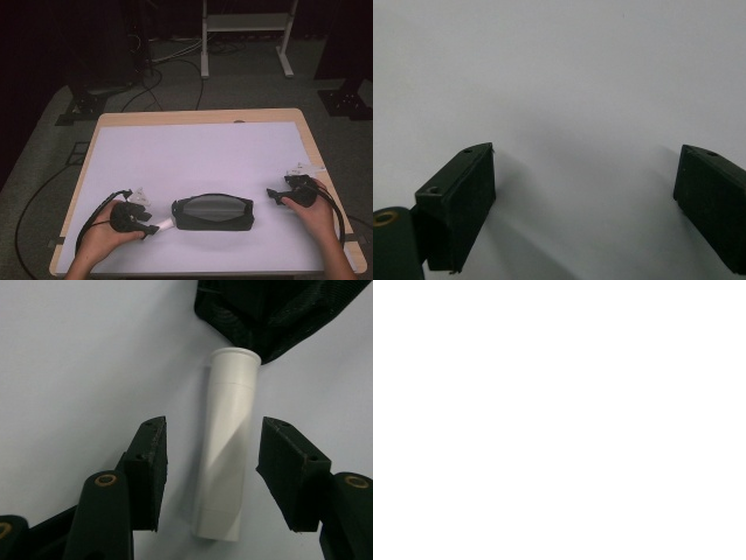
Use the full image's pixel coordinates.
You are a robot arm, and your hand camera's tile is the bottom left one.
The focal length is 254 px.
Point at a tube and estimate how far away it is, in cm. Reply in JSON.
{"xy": [225, 449], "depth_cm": 11.9}
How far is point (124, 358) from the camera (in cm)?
14.6
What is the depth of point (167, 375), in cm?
14.6
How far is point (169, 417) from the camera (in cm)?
14.1
